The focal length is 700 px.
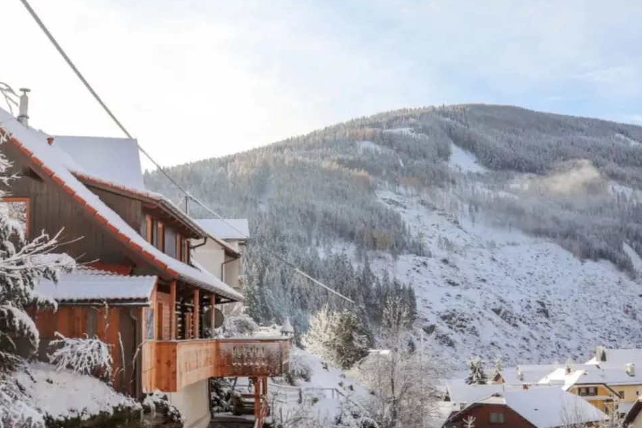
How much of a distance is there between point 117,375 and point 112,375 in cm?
15

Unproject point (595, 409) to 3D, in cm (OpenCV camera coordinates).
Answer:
(2508, 1783, 6258)

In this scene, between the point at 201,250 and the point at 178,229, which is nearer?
the point at 178,229

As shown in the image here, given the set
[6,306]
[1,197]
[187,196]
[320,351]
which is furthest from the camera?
[320,351]

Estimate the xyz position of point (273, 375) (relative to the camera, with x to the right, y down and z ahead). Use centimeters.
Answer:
(-165, 569, 2454)

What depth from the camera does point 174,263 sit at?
848 inches

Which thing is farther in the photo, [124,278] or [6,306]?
[124,278]

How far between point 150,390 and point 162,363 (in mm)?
824

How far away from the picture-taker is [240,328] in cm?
4334

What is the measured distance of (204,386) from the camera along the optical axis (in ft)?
90.5

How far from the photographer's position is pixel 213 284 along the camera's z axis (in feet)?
86.9

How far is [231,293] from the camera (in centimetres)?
2874

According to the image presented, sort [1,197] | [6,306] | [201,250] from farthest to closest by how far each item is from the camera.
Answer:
[201,250]
[1,197]
[6,306]

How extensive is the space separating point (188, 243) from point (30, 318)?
1236cm

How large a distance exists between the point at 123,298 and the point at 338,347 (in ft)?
136

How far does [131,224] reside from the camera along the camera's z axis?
22.5 m

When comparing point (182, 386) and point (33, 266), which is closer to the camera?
point (33, 266)

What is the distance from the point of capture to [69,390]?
17.4m

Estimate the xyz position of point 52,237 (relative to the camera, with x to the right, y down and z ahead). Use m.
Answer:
(-7.66, 0.68, 20.36)

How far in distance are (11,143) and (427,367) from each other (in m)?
26.9

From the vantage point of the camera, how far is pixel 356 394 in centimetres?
4069

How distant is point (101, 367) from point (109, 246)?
3.56 m

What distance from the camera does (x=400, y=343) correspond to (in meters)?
40.2
